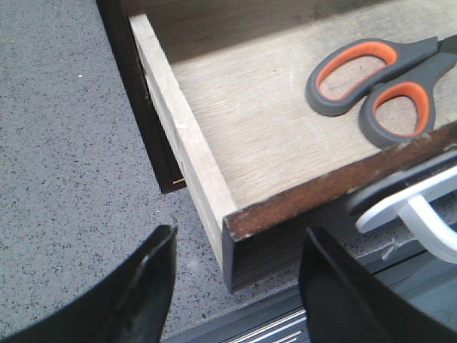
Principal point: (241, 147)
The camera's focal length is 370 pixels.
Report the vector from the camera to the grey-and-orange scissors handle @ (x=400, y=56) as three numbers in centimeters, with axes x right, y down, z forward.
(10.7, -6.0, 25.1)
